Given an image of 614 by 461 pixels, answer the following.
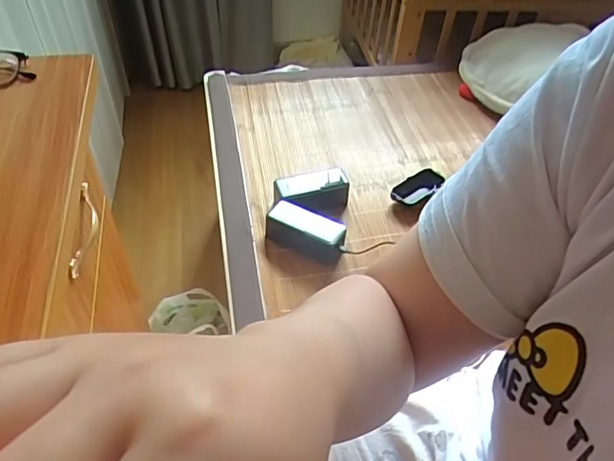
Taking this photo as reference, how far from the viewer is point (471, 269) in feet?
1.048

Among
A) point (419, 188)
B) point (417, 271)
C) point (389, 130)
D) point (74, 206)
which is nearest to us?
point (417, 271)

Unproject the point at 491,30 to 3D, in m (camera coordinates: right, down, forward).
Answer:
(0.448, -0.485, 1.233)

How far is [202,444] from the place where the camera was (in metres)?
0.107

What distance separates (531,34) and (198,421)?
1.323 m

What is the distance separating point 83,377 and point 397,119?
1041 mm

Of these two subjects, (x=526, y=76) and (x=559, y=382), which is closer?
(x=559, y=382)

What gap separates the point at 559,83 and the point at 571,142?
3.9 cm

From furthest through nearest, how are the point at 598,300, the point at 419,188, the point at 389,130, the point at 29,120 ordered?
the point at 389,130 → the point at 419,188 → the point at 29,120 → the point at 598,300

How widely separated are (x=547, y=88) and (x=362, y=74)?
3.066 feet

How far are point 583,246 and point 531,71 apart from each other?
0.952 meters

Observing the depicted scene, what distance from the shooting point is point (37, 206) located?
0.396 meters

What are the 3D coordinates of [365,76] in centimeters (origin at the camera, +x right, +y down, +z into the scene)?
(13.3, -35.3, 116.4)

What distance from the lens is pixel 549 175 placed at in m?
0.272

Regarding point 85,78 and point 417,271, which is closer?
point 417,271

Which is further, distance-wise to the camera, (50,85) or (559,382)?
(50,85)

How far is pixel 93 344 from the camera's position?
0.130 m

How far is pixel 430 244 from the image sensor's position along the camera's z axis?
33.3 centimetres

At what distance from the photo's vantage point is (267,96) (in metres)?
1.114

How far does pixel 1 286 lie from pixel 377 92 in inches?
36.56

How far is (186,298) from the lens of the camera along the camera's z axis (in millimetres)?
1049

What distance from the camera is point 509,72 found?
1087mm

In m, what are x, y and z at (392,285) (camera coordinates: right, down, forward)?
(0.061, 0.039, 0.365)
